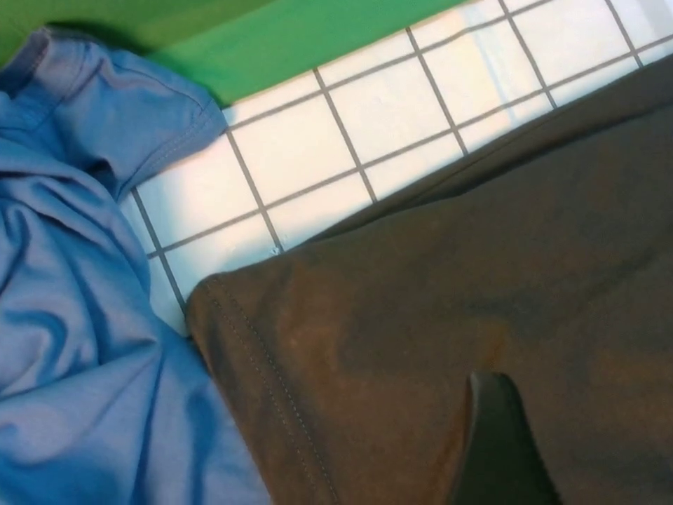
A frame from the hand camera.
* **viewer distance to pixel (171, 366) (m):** 0.253
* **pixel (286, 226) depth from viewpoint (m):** 0.285
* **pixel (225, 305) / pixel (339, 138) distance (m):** 0.092
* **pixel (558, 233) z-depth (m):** 0.281
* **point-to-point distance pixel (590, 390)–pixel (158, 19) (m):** 0.237
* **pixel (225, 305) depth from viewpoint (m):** 0.270
